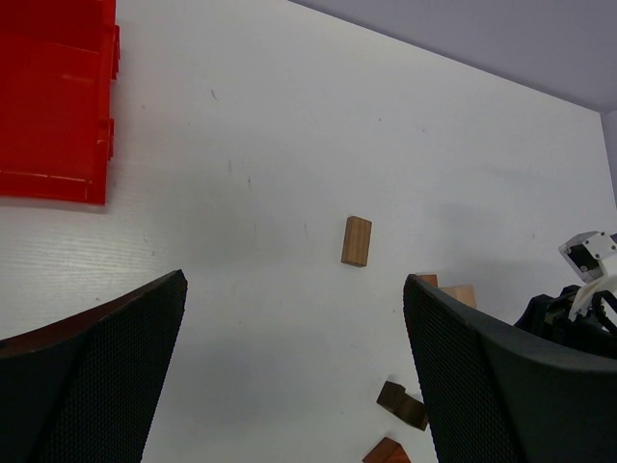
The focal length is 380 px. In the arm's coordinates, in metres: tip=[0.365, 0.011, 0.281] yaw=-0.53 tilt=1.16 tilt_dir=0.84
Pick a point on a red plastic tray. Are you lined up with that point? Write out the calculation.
Red plastic tray: pixel (59, 43)
Going straight down, the gripper lands at: (191, 305)
Offset right in the picture ≈ -0.155 m
Offset up in the picture ≈ 0.255 m
Picture right, in the arm's axes = (cos(yaw), sin(yaw)) = (cos(-0.53), sin(-0.53)) = (0.863, -0.506)
Picture up, in the arm's axes = (-sin(yaw), cos(yaw)) = (0.506, 0.863)
Move = offset right * picture right + offset up * picture up = -0.155 * (0.863, -0.506) + 0.255 * (0.506, 0.863) = (-0.005, 0.298) m
Target = tip + move = (0.365, 0.011) + (-0.005, 0.298) = (0.360, 0.309) m
Distance to move = sqrt((-0.005)^2 + 0.298^2) = 0.298 m
Lined up (within 0.02 m)? 0.298 >= 0.02, so no
